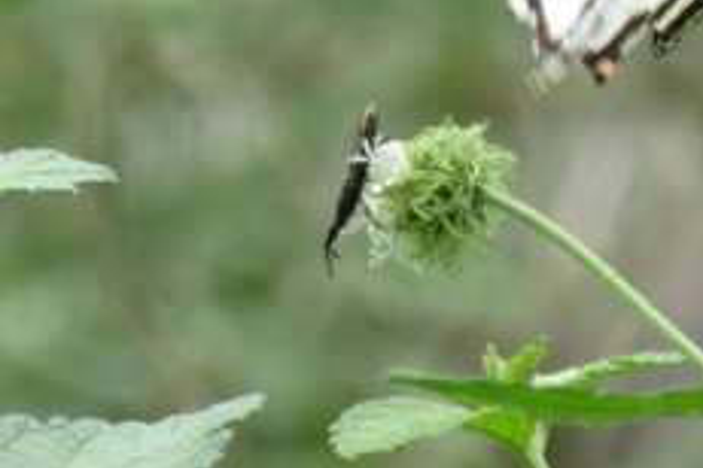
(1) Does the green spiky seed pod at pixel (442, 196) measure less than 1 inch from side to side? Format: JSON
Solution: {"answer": true}
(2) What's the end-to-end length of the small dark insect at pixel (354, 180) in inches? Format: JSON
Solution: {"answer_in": 0.7}
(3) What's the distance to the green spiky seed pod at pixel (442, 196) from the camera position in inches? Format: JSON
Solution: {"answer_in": 14.5}
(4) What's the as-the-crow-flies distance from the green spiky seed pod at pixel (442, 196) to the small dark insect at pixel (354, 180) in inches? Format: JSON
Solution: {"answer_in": 0.5}
